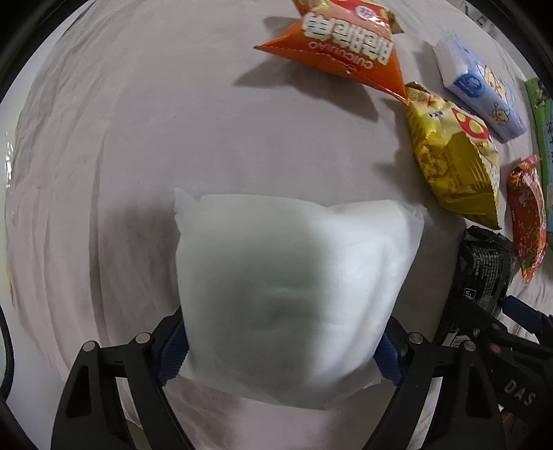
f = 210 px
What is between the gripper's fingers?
A plain white packet is between the gripper's fingers.
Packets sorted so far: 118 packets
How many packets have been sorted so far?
118 packets
how far apart the pale cloth at pixel x=138, y=121 and the plain white packet at pixel x=290, y=283
Answer in centimetres.
Approx. 14.0 cm
Check if the spot at pixel x=327, y=282 is closer to camera than the spot at pixel x=255, y=182. Reply YES or NO.
YES
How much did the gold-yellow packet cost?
The photo doesn't show what the gold-yellow packet cost, so I can't tell.
Please report the distance between the lens and the plain white packet at pixel x=290, y=283. Answer in centimetres.
Approx. 7.0 cm
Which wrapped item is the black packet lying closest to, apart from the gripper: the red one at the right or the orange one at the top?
The red one at the right
Along the viewing direction, how far away is the pale cloth at pixel x=138, y=121 in centimetres?
Approx. 10.6 cm
